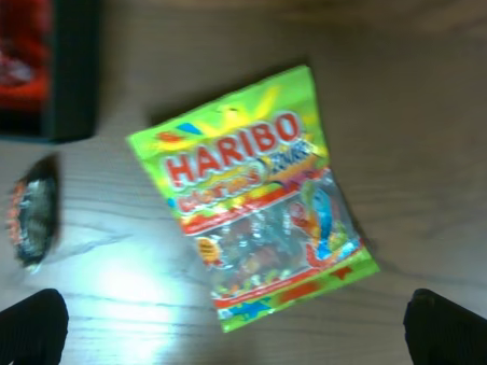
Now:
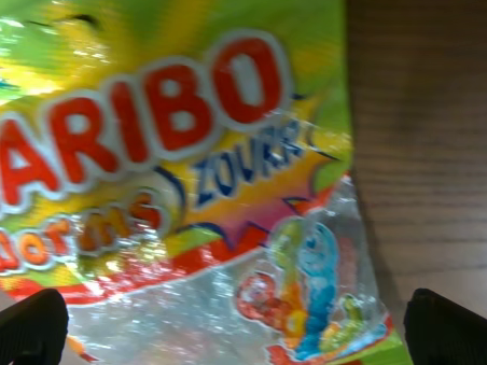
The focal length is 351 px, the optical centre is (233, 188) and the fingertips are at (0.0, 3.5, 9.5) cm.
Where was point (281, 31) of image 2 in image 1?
[296, 110]
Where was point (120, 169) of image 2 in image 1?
[244, 160]
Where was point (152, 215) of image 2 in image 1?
[256, 177]
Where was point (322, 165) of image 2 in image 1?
[317, 160]
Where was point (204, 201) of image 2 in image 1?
[274, 172]
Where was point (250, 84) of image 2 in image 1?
[288, 128]
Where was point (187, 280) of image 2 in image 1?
[268, 206]
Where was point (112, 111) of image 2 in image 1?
[240, 140]
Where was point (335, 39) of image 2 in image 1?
[315, 112]
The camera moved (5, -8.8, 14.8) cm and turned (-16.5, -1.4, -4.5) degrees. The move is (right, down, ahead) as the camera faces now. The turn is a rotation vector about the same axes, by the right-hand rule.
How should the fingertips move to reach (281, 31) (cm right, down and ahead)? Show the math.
In image 1: (296, 110)
Lens distortion: small
With the camera's turn undone = (296, 110) rotated by (16.5, 1.4, 4.5) degrees = (324, -1)
Shift in x = 324 - 281 = 43 px
Pixels from centre = 324 - 233 = 91 px
Depth = (focal length · move right - pixels from centre · move ahead) / shift = (351 · 5 - 91 · 14.8) / 43 = (1755 - 1346.8) / 43 = 408.2 / 43 = 9.5 cm
Right of the camera = (x - centre x) · depth / focal length = (281 - 233) · 9.5 / 351 = 1.3 cm
Down from the camera = (y - centre y) · depth / focal length = (31 - 188) · 9.5 / 351 = -4.2 cm
From the fingertips = (right, down, depth) - fingertips = (1.3, -4.2, 9.5) - (0.0, 3.5, 9.5) = (1.3, -7.7, 0.0) cm
Would closing now pinch that exact spot? no
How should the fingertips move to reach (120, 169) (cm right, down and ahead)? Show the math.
In image 1: (244, 160)
Lens distortion: small
With the camera's turn undone = (244, 160) rotated by (16.5, 1.4, 4.5) degrees = (260, 54)
Shift in x = 260 - 120 = 140 px
Pixels from centre = 260 - 233 = 27 px
Depth = (focal length · move right - pixels from centre · move ahead) / shift = (351 · 5 - 27 · 14.8) / 140 = (1755 - 399.6) / 140 = 1355.4 / 140 = 9.7 cm
Right of the camera = (x - centre x) · depth / focal length = (120 - 233) · 9.7 / 351 = -3.1 cm
Down from the camera = (y - centre y) · depth / focal length = (169 - 188) · 9.7 / 351 = -0.5 cm
From the fingertips = (right, down, depth) - fingertips = (-3.1, -0.5, 9.7) - (0.0, 3.5, 9.5) = (-3.1, -4.0, 0.2) cm
Would closing now pinch that exact spot? no
